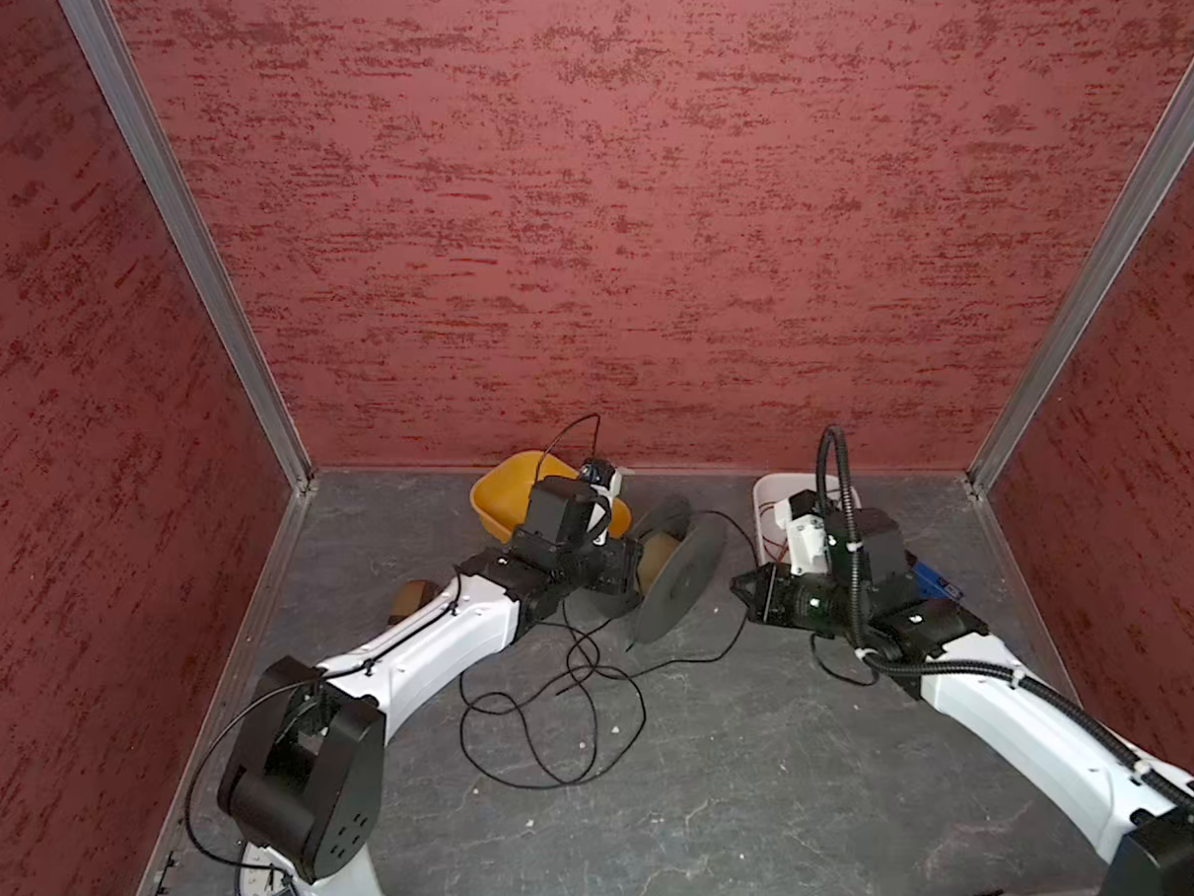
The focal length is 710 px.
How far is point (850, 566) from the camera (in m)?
0.632
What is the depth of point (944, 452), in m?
1.235
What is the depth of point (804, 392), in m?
1.133
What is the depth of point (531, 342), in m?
1.066
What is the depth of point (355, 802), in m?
0.482
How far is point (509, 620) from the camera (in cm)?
62.3
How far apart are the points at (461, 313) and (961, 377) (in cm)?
76.9
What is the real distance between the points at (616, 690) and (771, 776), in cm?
23.0
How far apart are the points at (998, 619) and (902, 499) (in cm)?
25.3
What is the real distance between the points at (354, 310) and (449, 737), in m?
0.618
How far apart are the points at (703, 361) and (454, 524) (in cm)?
48.5
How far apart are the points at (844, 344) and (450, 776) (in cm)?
82.5
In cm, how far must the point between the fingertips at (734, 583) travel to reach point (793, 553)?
10.7
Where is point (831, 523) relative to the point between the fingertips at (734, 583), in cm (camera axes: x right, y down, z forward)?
6.1, -6.6, -17.2
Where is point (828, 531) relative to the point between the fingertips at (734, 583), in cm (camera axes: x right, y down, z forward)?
5.6, -5.9, -17.9
